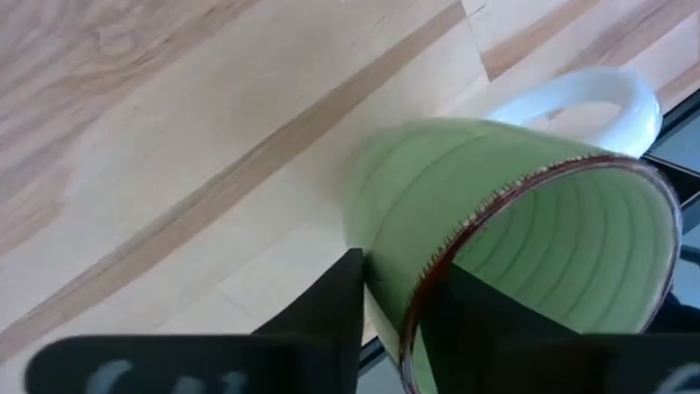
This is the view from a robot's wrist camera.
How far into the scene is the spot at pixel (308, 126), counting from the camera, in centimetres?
roughly 16.4 cm

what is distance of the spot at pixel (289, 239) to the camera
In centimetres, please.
roughly 18.4 cm

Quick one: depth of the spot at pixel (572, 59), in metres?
roughly 0.200 m

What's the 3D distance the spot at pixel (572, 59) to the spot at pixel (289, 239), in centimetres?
roughly 18.2 cm

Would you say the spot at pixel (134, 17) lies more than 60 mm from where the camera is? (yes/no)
yes

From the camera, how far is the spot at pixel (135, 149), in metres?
roughly 0.144 m

